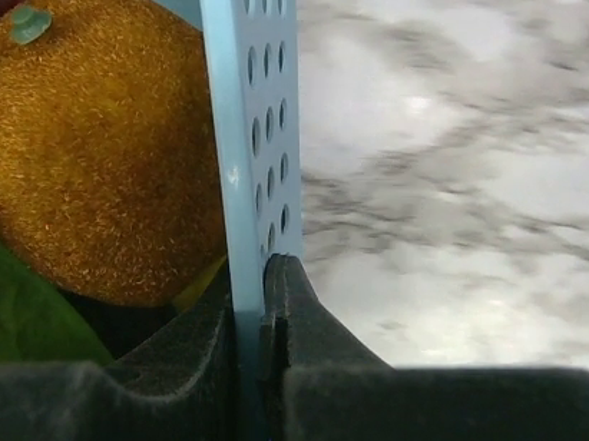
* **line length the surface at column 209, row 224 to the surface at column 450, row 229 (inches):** 8
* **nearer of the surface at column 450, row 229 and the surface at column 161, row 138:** surface at column 161, row 138
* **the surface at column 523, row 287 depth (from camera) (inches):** 13
